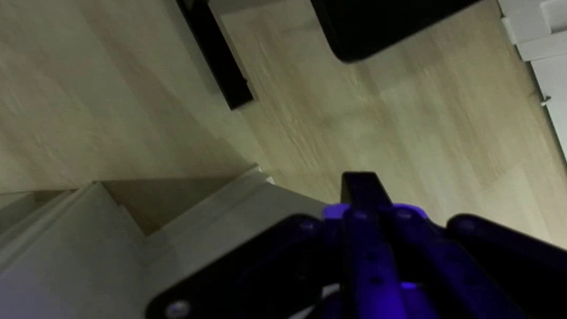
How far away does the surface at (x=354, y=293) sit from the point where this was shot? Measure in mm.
In camera coordinates, the surface at (x=354, y=293) has a depth of 84 millimetres.
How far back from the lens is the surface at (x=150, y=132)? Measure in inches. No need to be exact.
The estimated depth of the surface at (x=150, y=132) from the camera is 41 inches.
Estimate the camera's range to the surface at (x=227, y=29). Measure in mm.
The camera sees the surface at (x=227, y=29) at a depth of 1092 millimetres.
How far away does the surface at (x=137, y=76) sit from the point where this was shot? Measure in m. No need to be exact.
The estimated depth of the surface at (x=137, y=76) from the camera is 1.02 metres.
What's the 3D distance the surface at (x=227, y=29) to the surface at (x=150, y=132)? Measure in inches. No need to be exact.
In the real scene, the surface at (x=227, y=29) and the surface at (x=150, y=132) are separated by 14 inches, point to point.
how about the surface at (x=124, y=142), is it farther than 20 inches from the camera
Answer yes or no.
Yes.
